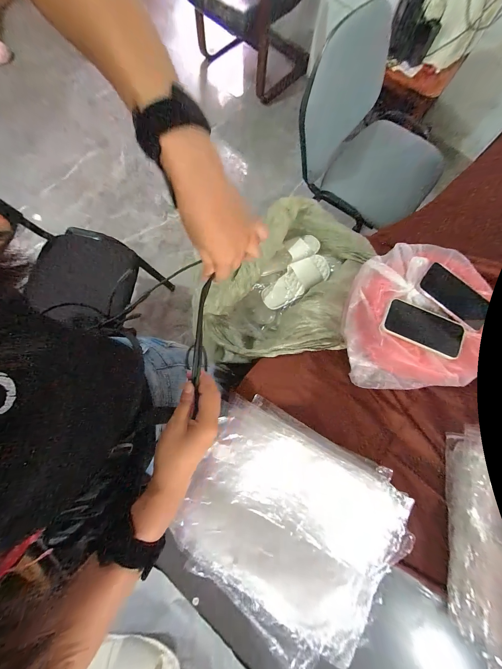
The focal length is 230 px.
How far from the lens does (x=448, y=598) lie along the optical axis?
1.462ft

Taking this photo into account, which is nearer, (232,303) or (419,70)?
(232,303)

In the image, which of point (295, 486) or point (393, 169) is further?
point (393, 169)

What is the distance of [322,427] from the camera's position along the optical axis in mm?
560

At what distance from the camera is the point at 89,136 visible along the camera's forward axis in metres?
1.468

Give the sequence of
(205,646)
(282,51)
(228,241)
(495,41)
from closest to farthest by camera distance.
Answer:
(228,241), (205,646), (495,41), (282,51)

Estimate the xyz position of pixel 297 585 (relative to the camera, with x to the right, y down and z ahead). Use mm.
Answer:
(88, 477, 441)

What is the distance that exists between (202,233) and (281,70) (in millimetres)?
2142

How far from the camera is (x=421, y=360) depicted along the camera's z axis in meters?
0.466

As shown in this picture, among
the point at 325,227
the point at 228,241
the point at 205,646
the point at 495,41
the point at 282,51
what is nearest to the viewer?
the point at 228,241

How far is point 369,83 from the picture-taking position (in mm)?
1219

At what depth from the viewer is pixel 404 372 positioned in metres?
0.510

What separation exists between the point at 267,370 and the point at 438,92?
1.433 m

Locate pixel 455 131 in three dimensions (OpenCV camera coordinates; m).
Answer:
(1.050, -1.039, 1.188)

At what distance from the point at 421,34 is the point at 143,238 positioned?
1.512 m

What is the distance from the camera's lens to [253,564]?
0.461m

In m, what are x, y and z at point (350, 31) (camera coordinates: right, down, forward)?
(0.427, -1.309, 1.001)

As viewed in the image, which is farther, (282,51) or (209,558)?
(282,51)

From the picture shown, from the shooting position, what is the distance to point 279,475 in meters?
0.488

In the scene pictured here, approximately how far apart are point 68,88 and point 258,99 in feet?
3.917

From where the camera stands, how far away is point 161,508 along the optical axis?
9.49 inches

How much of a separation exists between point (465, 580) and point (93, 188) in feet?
6.891

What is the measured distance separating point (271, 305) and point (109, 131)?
1706 millimetres
